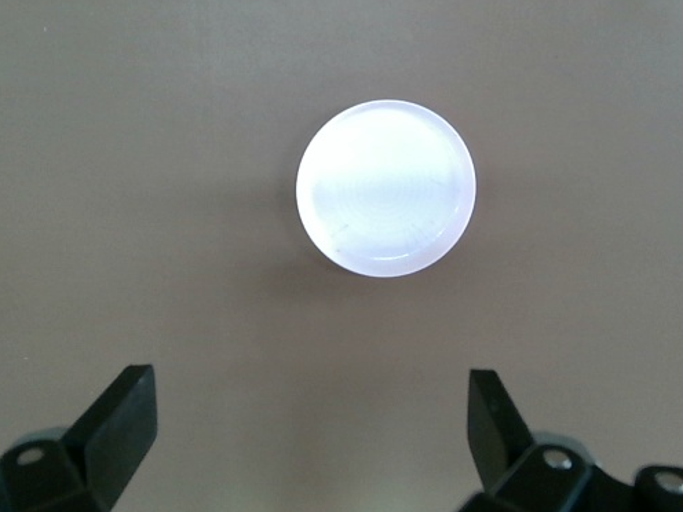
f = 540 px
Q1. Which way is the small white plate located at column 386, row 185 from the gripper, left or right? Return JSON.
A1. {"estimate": "right"}

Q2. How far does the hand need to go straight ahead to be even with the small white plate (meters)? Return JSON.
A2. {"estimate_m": 0.405}

